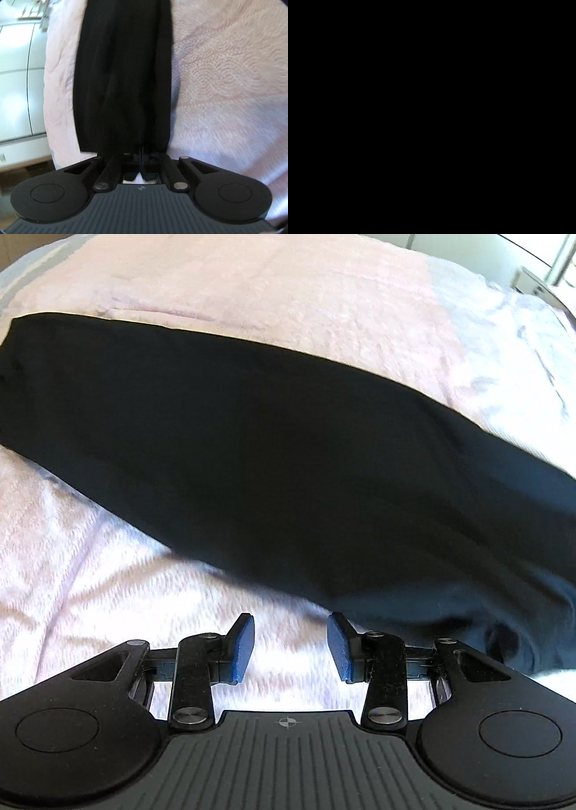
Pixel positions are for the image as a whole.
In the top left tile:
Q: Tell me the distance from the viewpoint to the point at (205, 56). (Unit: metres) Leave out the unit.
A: 0.098
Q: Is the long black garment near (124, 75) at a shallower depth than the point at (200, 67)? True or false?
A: False
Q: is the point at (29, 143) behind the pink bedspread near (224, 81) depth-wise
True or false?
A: True
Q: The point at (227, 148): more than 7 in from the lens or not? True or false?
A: False
